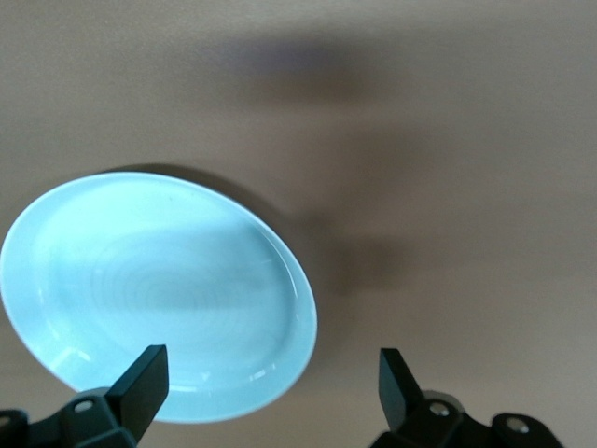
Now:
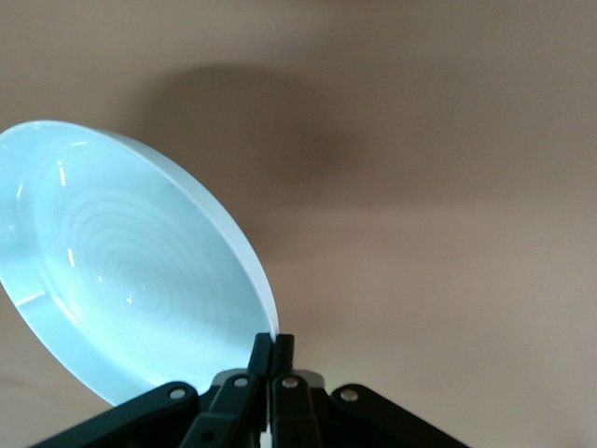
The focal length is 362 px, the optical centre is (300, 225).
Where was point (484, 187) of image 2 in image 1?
[560, 343]
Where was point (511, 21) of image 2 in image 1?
[574, 157]
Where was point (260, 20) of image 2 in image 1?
[259, 177]
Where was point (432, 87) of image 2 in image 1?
[480, 235]
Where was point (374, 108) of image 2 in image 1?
[408, 264]
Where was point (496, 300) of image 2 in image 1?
out of view
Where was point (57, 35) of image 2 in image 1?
[13, 210]
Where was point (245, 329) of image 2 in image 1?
moved
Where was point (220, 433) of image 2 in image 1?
on the gripper
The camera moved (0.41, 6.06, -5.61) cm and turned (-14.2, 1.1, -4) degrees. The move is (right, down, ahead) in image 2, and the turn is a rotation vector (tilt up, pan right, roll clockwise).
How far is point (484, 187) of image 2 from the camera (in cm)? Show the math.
In image 1: (560, 343)
Lens distortion: small
Corrected for the turn = (560, 343) rotated by (14.2, -1.1, 4) degrees = (531, 265)
Disparity in y = 265 - 187 = 78 px
Pixels from centre = 265 - 225 = 40 px
Depth = (focal length * move down - pixels from centre * move ahead) / disparity = (362 * 6.06 - 40 * (-5.61)) / 78 = (2193.72 - (-224.4)) / 78 = 2418.12 / 78 = 31.0 cm
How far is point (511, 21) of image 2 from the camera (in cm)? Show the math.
In image 1: (574, 157)
Lens distortion: small
Corrected for the turn = (574, 157) rotated by (14.2, -1.1, 4) degrees = (591, 80)
Disparity in x = 591 - 511 = 80 px
Pixels from centre = 591 - 300 = 291 px
Depth = (focal length * move right - pixels from centre * move ahead) / disparity = (362 * 0.41 - 291 * (-5.61)) / 80 = (148.42 - (-1632.51)) / 80 = 1780.93 / 80 = 22.3 cm
